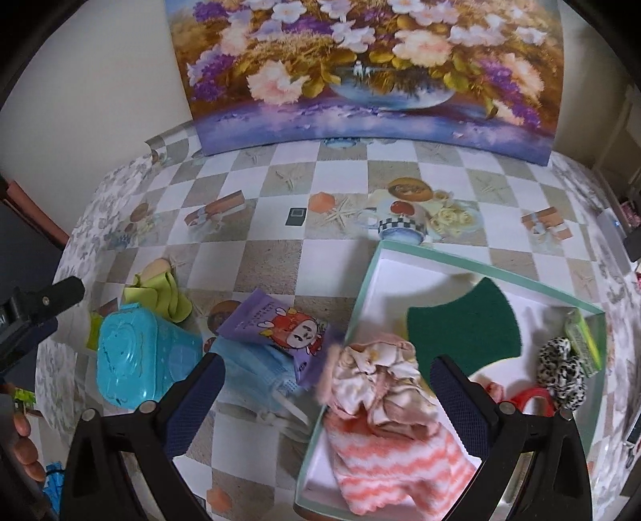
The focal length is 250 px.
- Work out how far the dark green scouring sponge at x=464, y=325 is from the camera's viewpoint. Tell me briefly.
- 6.5 inches or so.
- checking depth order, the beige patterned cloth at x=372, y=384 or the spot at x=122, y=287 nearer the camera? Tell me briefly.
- The beige patterned cloth at x=372, y=384.
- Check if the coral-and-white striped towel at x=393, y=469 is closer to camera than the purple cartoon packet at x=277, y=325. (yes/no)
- Yes.
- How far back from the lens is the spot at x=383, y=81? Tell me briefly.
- Approximately 9.2 inches.
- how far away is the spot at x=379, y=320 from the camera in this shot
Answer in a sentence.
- It's 8.1 inches away.
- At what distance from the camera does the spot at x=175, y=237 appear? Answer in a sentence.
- The camera is 11.3 inches from the spot at x=175, y=237.
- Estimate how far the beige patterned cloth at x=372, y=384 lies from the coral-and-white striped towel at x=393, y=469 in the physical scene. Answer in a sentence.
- The distance is about 2.4 inches.
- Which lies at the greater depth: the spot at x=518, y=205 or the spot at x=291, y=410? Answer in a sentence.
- That's the spot at x=518, y=205.
